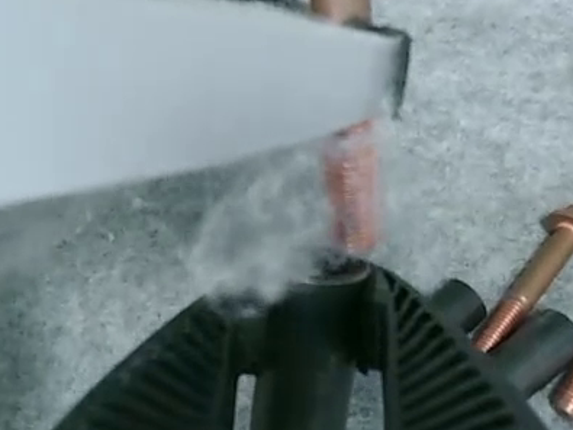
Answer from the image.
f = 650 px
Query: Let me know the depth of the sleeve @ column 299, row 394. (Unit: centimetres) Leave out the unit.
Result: 12.0
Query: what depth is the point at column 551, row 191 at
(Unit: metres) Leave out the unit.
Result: 0.264
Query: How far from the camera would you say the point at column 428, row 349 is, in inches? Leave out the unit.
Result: 4.0
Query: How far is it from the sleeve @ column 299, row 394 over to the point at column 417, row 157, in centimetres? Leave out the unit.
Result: 19.0
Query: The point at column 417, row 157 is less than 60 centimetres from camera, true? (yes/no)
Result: yes
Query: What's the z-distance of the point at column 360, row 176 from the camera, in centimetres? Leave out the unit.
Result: 10.9
